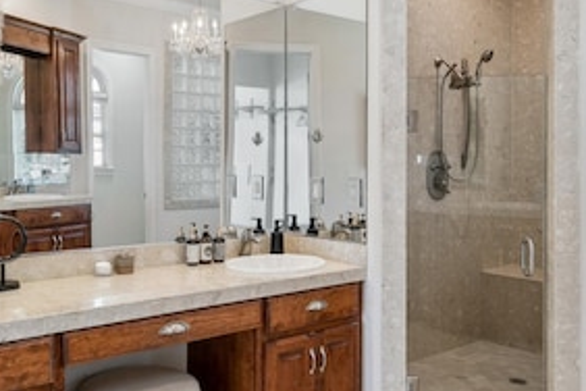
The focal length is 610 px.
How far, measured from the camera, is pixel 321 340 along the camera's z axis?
275cm

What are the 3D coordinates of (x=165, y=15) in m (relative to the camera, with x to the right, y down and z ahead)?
(-0.61, -0.85, 2.80)

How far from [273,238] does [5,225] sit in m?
1.35

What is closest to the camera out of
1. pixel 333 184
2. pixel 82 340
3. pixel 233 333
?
pixel 82 340

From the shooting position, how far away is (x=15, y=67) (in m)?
2.34

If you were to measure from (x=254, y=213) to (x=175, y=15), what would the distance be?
107 cm

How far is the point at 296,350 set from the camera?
8.73 feet

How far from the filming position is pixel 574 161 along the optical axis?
2861 millimetres

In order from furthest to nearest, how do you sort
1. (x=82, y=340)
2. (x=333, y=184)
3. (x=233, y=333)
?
(x=333, y=184), (x=233, y=333), (x=82, y=340)

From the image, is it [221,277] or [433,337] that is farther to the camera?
[433,337]

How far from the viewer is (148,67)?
276 cm

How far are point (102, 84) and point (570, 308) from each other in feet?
7.66

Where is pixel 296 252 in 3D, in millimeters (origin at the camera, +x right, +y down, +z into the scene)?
(5, 297, 3259)

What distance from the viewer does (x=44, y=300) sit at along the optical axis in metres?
2.11

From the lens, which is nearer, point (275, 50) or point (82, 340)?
point (82, 340)

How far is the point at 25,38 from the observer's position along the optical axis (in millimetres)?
2375

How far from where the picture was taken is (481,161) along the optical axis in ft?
11.3

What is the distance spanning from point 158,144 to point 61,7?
734 millimetres

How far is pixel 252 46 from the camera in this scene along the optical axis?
313 cm

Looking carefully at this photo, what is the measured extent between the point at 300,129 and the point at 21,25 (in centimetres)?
142

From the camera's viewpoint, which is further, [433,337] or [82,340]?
[433,337]

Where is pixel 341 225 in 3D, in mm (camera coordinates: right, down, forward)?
(234, 146, 3092)

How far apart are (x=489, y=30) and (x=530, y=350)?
1.68m
